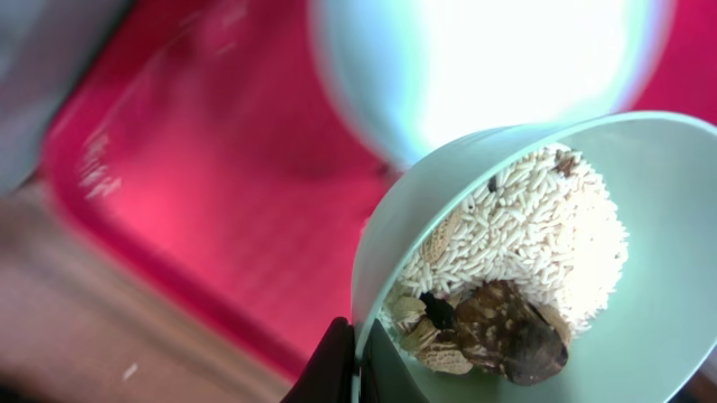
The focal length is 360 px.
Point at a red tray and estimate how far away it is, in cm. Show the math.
Location: (215, 178)
Opposite edges: (153, 285), (312, 61)
Span in pixels = sqrt((312 - 153)^2 + (285 - 61)^2) = 275 px
Actual span: about 16.6 cm
Distance from the camera = focal length * actual span / span in pixels = 360 * 16.6 / 275 = 21.7 cm
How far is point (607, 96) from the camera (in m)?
0.222
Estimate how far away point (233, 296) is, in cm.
24.1
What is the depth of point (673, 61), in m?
0.224
